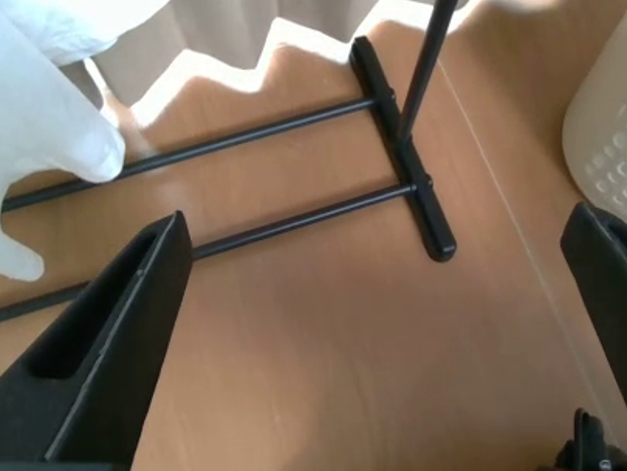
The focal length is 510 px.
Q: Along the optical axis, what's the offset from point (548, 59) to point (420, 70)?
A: -26.3 centimeters.
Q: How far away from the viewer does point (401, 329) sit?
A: 73.6 centimeters.
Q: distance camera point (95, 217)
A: 79.2 centimeters.
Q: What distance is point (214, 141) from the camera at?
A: 81.3 centimeters.
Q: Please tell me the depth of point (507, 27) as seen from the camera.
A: 91.0 centimeters.
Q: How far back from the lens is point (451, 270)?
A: 76.4 centimeters.
